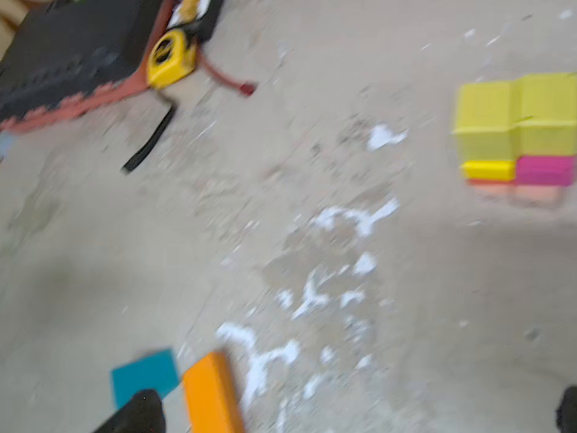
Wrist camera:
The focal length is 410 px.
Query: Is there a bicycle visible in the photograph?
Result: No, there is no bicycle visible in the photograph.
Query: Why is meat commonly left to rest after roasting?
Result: Resting the meat helps it retain its juices when it is carved.
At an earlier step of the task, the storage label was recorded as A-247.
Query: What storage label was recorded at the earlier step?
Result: The storage label recorded at the earlier step was A-247.
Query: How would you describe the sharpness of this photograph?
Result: Soft and somewhat blurry.
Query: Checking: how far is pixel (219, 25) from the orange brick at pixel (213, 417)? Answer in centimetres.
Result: That's roughly 40.8 cm.
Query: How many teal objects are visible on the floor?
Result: One teal object.
